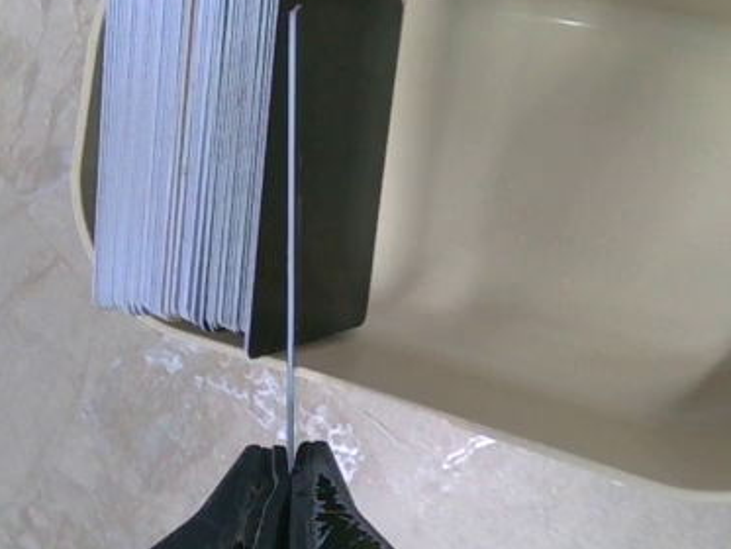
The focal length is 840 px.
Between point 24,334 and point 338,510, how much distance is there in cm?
19.9

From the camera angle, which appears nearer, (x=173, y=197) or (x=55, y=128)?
(x=173, y=197)

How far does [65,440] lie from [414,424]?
0.120m

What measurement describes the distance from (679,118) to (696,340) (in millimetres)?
54

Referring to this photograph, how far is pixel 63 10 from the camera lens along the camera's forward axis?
0.829 ft

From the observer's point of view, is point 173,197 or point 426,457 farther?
point 426,457

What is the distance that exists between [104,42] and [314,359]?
3.47 inches

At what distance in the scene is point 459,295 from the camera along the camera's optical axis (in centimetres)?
22.8

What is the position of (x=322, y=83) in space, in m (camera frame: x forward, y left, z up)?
(0.185, 0.010, 0.041)

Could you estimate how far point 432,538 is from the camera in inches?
9.47

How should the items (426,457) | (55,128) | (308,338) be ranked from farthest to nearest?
(55,128)
(426,457)
(308,338)

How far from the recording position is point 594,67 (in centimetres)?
21.1

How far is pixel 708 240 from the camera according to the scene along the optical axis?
208mm

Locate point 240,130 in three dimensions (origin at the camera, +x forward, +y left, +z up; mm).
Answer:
(173, 26, 29)

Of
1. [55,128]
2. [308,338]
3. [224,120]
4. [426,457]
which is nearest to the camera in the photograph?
[224,120]

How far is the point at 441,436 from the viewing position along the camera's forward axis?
236 mm

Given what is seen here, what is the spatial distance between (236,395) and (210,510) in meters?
0.148

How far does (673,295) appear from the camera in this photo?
211 millimetres

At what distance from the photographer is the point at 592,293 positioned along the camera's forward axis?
217 mm

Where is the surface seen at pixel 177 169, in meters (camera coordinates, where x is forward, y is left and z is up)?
(0.179, 0.040, 0.022)

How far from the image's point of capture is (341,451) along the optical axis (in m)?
0.245

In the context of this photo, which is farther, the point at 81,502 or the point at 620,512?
the point at 81,502

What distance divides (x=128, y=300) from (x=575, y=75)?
121 mm
